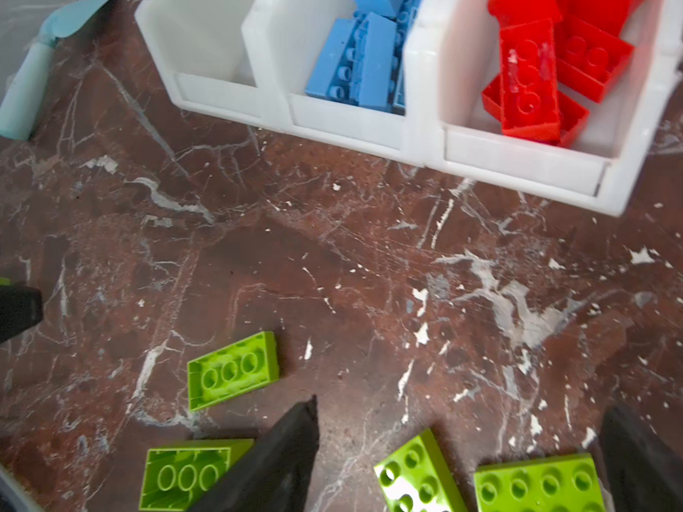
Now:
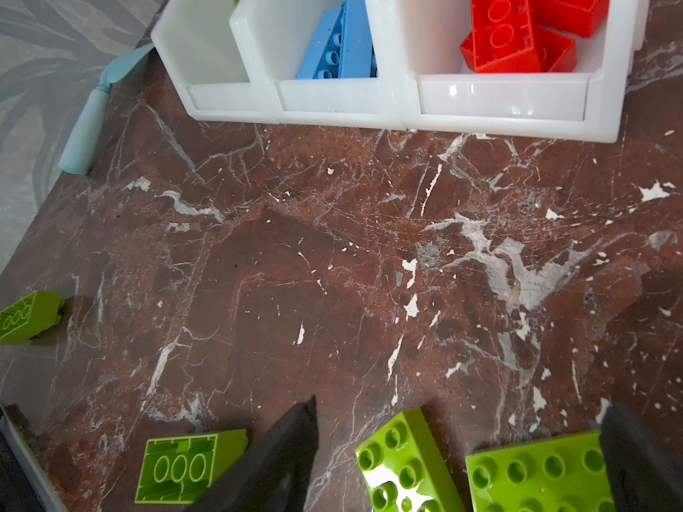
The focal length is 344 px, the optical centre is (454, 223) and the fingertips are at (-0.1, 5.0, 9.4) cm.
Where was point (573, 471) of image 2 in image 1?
[565, 489]
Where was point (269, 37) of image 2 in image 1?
[283, 47]
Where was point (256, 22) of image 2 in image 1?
[272, 32]
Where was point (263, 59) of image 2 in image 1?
[276, 71]
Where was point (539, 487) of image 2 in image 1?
[535, 500]
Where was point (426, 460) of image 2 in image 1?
[440, 477]
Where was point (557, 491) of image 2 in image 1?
[551, 505]
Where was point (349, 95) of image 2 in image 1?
[370, 125]
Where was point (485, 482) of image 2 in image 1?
[491, 496]
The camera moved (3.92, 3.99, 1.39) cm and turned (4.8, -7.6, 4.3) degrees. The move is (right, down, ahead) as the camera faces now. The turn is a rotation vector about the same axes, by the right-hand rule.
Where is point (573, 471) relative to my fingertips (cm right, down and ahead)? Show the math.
Same point in image 1: (565, 489)
Lens distortion: small
With the camera's turn undone = (565, 489) rotated by (-4.8, 7.6, -4.3) degrees = (653, 545)
Shift in x = 653 - 573 = 80 px
Pixels from centre = 653 - 454 = 199 px
Depth = (focal length * move right - pixels from centre * move ahead) / shift = (344 * 3.92 - 199 * 1.39) / 80 = (1348.48 - 276.61) / 80 = 1071.87 / 80 = 13.4 cm
Right of the camera: about 4.7 cm
Down from the camera: about 9.1 cm
Offset = (right, down, depth) - fingertips = (4.7, 9.1, 13.4) - (-0.1, 5.0, 9.4) = (4.8, 4.1, 4.0) cm
If I closed now, would that point be between the fingertips? no
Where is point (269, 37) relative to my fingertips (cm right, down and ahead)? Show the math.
Same point in image 1: (283, 47)
Lens distortion: small
With the camera's turn undone = (283, 47) rotated by (-4.8, 7.6, -4.3) degrees = (331, 101)
Shift in y = 101 - 37 = 64 px
Pixels from centre = 101 - 223 = -122 px
Depth = (focal length * move down - pixels from centre * move ahead) / shift = (344 * 3.99 - (-122) * 1.39) / 64 = (1372.56 - (-169.58)) / 64 = 1542.14 / 64 = 24.1 cm
Right of the camera: about -12.9 cm
Down from the camera: about -12.3 cm
Offset = (right, down, depth) - fingertips = (-12.9, -12.3, 24.1) - (-0.1, 5.0, 9.4) = (-12.8, -17.3, 14.7) cm
If I closed now, would that point be between the fingertips? no
